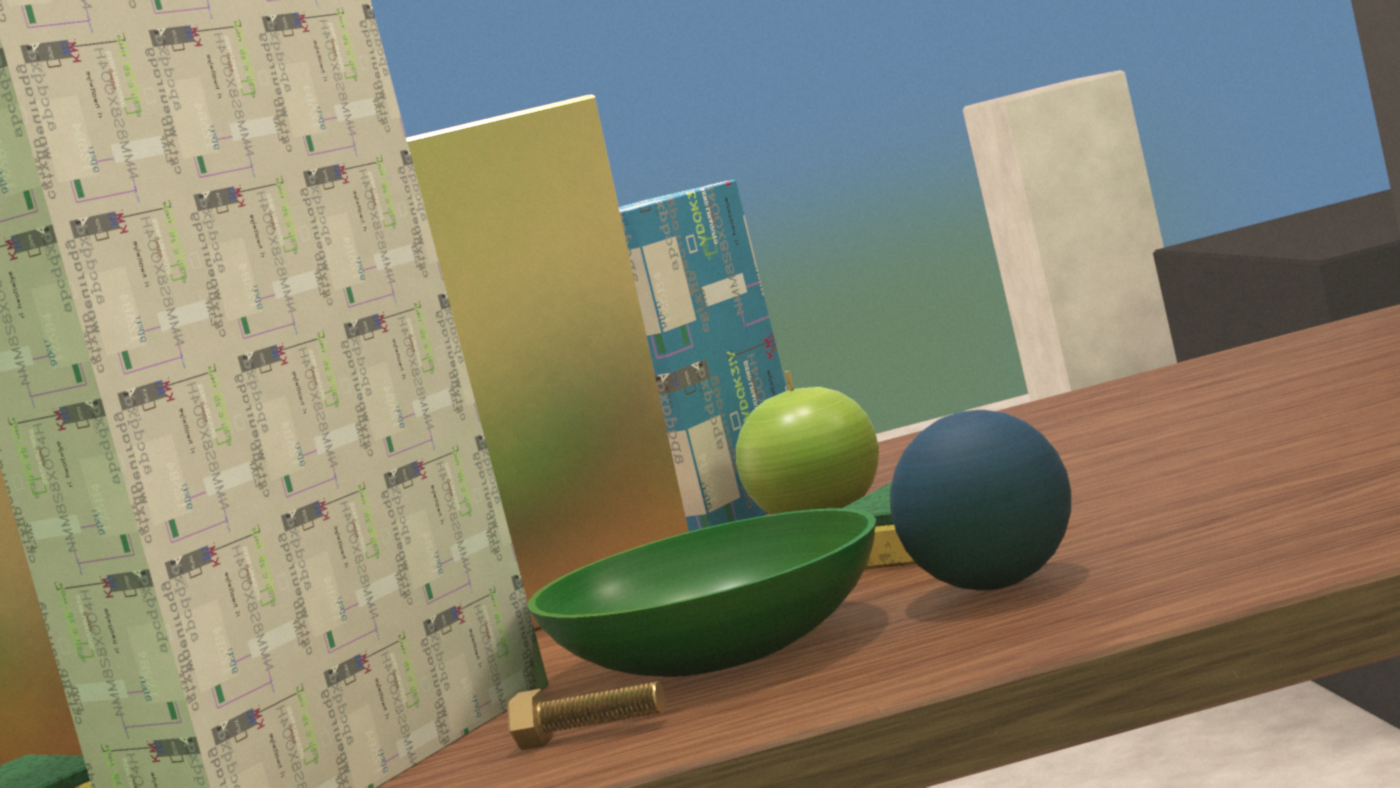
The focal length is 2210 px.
how far away is the bowl located at <716, 616> from the camera in this shot
(Unit: mm) The bowl located at <716, 616> sits about 811 mm away.
how far away is the bolt located at <578, 712> from the camera in this shot
(Unit: mm) The bolt located at <578, 712> sits about 798 mm away.
how far away is the ball located at <980, 500> from the camera in this shot
(Unit: mm) The ball located at <980, 500> sits about 835 mm away.
how far away is the spot at <593, 307> from the camera in this shot
(Unit: mm) The spot at <593, 307> sits about 1006 mm away.
how far away is the spot at <773, 572> from the camera in this shot
(Unit: mm) The spot at <773, 572> sits about 928 mm away.
